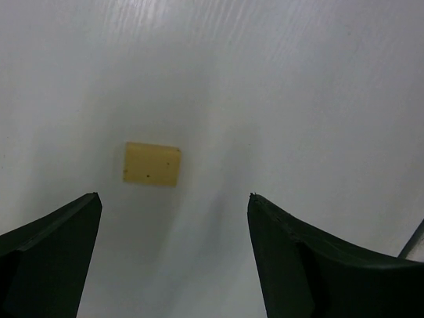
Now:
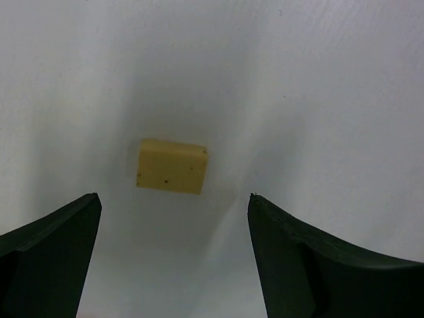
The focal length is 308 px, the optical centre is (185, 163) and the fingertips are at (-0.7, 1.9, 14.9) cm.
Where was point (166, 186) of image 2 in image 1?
[148, 180]
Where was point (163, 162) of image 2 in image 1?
[145, 159]
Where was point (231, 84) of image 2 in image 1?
[195, 98]
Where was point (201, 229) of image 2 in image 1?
[178, 221]
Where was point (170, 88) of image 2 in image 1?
[148, 101]
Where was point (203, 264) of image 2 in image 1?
[181, 256]
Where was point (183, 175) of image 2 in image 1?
[161, 169]
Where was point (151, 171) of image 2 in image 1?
[135, 167]
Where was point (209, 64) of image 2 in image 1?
[178, 83]
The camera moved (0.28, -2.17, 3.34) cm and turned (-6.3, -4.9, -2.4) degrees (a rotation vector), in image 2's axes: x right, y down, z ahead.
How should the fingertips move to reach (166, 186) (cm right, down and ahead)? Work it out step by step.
Same point in image 1: (148, 180)
Lens distortion: small
With the camera's turn undone = (148, 180) rotated by (6.3, 4.9, 2.4) degrees = (175, 145)
Parallax in y = 145 - 186 = -41 px
Pixels from centre = 145 - 163 = -18 px
Depth = (focal length * move down - pixels from centre * move ahead) / parallax = (308 * (-2.17) - (-18) * 3.34) / (-41) = (-668.36 - (-60.12)) / (-41) = -608.24 / (-41) = 14.8 cm
Right of the camera = (x - centre x) * depth / focal length = (166 - 185) * 14.8 / 308 = -0.9 cm
Down from the camera = (y - centre y) * depth / focal length = (186 - 163) * 14.8 / 308 = 1.1 cm
Offset = (right, down, depth) - fingertips = (-0.9, 1.1, 14.8) - (-0.7, 1.9, 14.9) = (-0.2, -0.8, -0.1) cm
Between the fingers? yes
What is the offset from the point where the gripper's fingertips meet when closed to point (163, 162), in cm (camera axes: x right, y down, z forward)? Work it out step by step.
Same point in image 1: (145, 159)
Lens distortion: small
With the camera's turn undone = (145, 159) rotated by (6.3, 4.9, 2.4) degrees = (172, 124)
Parallax in y = 124 - 162 = -38 px
Pixels from centre = 124 - 163 = -39 px
Depth = (focal length * move down - pixels from centre * move ahead) / parallax = (308 * (-2.17) - (-39) * 3.34) / (-38) = (-668.36 - (-130.26)) / (-38) = -538.1 / (-38) = 14.2 cm
Right of the camera = (x - centre x) * depth / focal length = (163 - 185) * 14.2 / 308 = -1.0 cm
Down from the camera = (y - centre y) * depth / focal length = (162 - 163) * 14.2 / 308 = 0.0 cm
Offset = (right, down, depth) - fingertips = (-1.0, 0.0, 14.2) - (-0.7, 1.9, 14.9) = (-0.3, -1.9, -0.7) cm
Between the fingers? maybe
